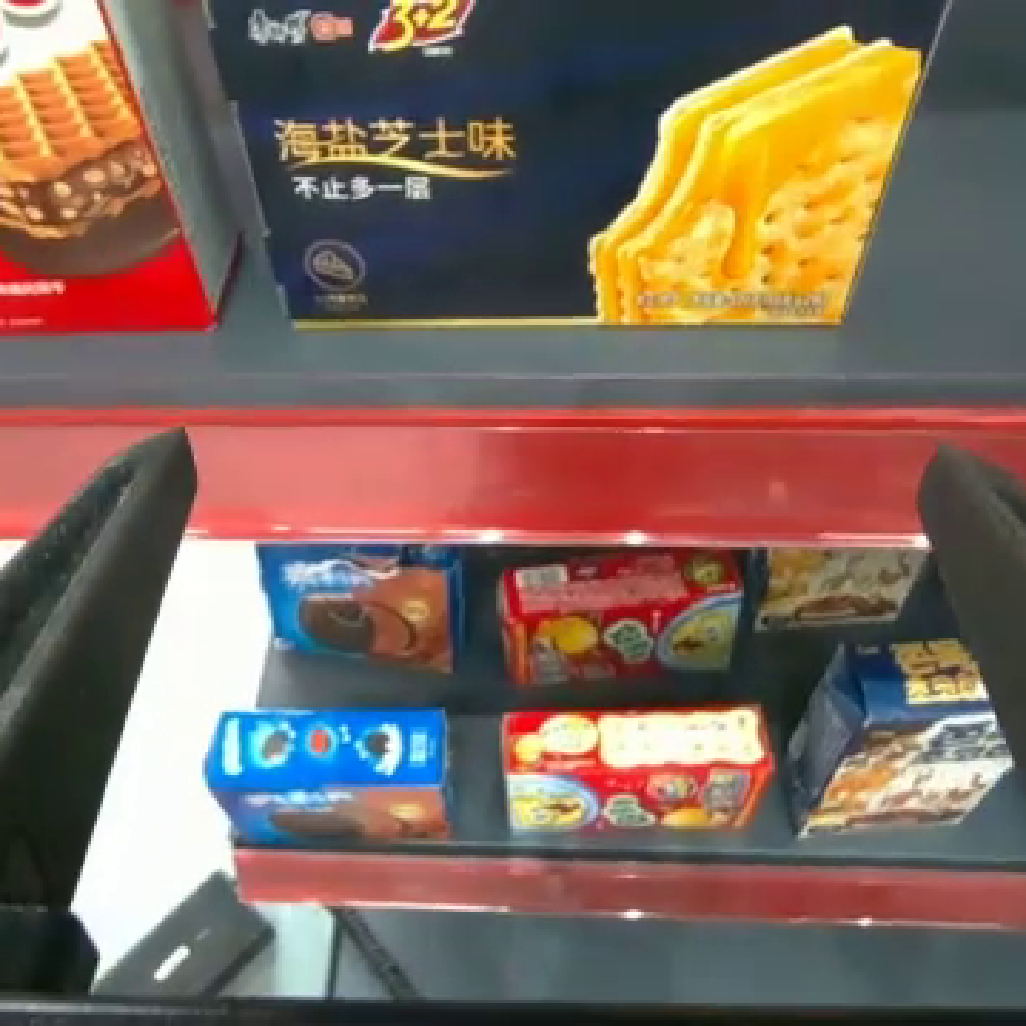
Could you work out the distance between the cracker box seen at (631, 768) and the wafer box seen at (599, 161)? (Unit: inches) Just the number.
16.0
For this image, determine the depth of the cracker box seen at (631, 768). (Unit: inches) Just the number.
21.8
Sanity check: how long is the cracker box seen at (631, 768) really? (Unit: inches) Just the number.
6.1
